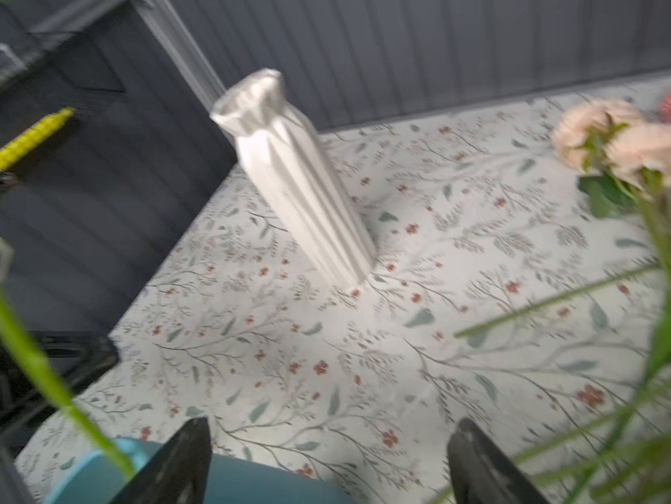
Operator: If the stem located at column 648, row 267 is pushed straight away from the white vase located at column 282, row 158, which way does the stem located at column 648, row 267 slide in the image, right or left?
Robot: right
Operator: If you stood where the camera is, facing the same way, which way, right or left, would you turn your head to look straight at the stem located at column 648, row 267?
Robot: right
